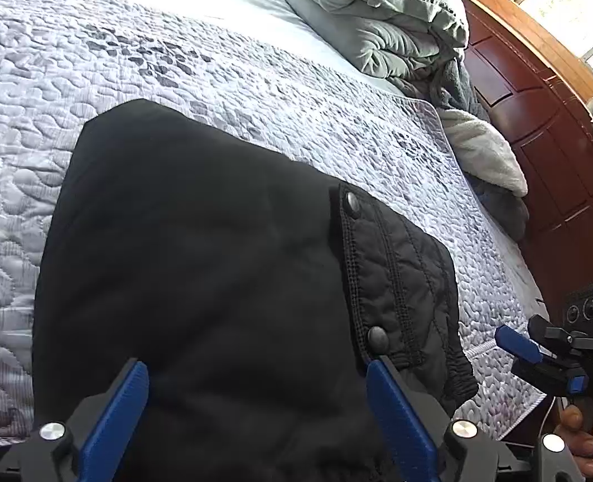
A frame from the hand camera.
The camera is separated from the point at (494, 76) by 119 cm.
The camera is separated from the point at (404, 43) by 91 cm.
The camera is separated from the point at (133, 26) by 38 cm.
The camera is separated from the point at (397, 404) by 9 cm.
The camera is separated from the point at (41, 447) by 5 cm.
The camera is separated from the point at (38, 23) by 27 cm.
